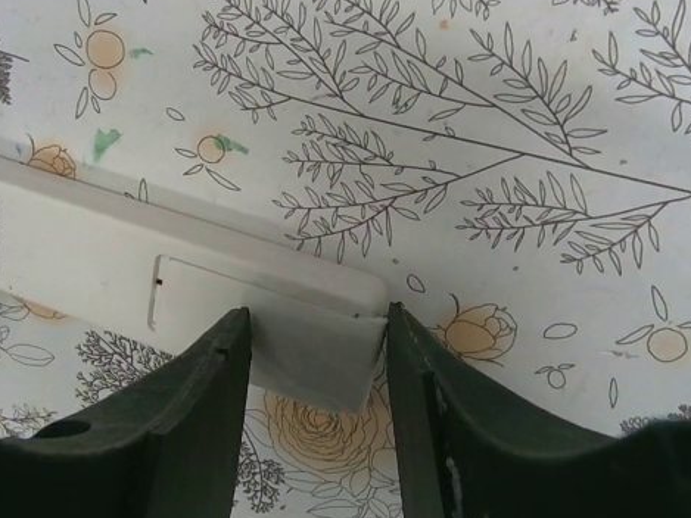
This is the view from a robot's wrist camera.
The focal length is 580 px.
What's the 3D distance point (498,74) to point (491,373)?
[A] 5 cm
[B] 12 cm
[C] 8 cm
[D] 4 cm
C
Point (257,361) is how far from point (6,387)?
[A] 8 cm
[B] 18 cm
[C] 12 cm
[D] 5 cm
C
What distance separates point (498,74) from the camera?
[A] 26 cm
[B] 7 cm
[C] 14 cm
C
